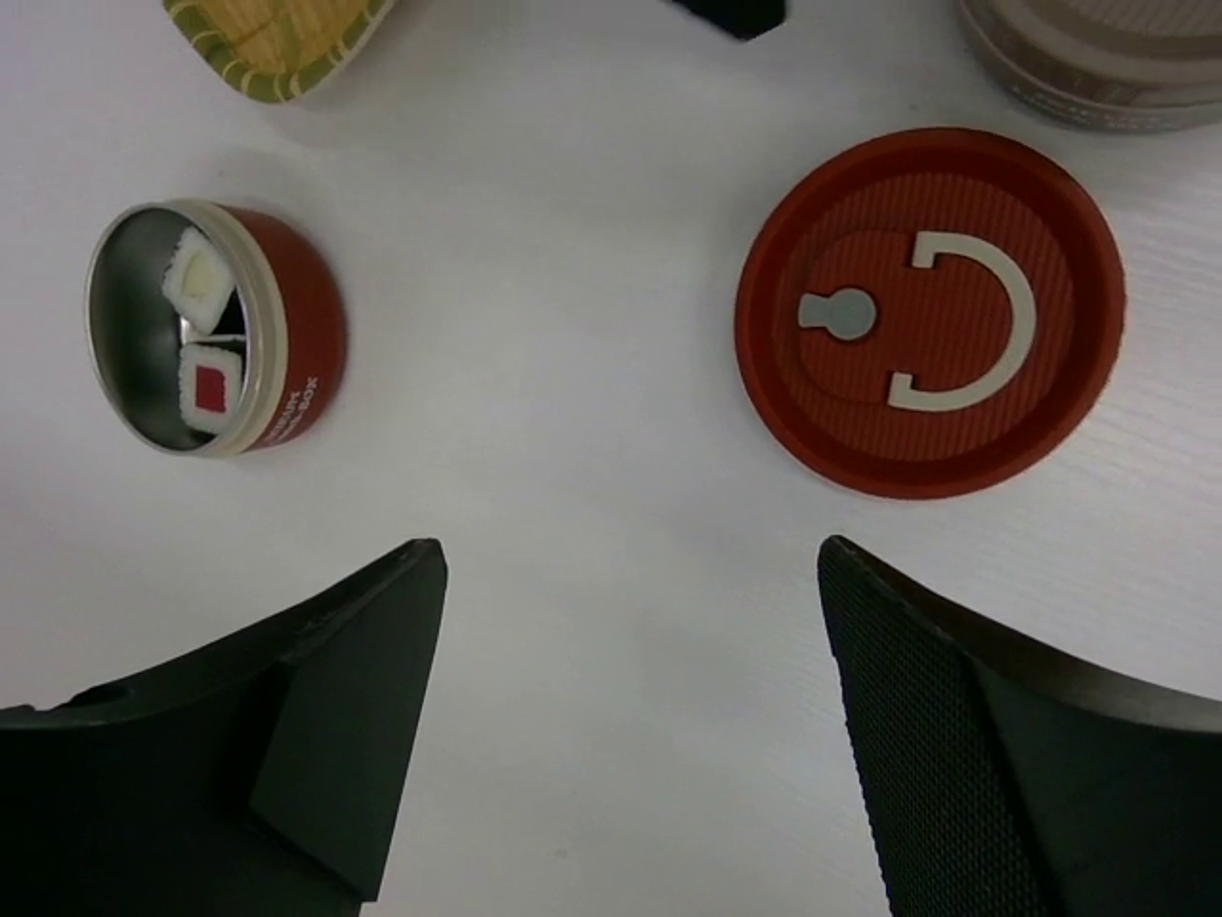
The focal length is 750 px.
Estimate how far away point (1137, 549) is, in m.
0.234
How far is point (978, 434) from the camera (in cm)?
23.6
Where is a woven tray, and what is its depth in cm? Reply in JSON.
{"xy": [273, 48], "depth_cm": 31.4}
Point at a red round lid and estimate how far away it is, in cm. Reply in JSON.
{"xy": [930, 316], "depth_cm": 23.1}
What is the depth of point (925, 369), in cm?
23.5
